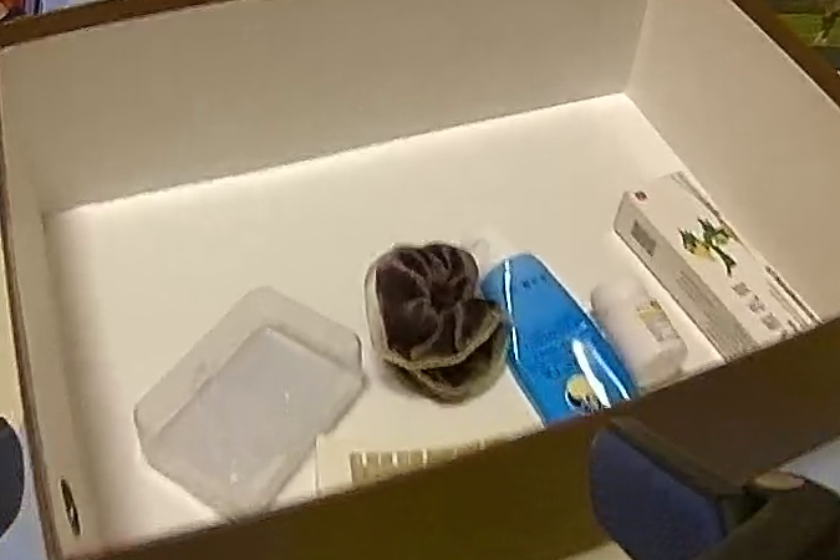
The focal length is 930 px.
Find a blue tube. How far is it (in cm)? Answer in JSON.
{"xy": [551, 336], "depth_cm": 38.2}
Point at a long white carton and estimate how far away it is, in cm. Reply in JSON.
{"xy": [713, 261], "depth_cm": 39.7}
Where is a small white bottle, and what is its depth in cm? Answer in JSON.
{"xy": [639, 317], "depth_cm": 37.8}
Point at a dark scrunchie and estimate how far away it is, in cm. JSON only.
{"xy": [433, 305], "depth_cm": 37.7}
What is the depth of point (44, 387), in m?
0.28
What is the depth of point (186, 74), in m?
0.42
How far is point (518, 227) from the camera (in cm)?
45.1
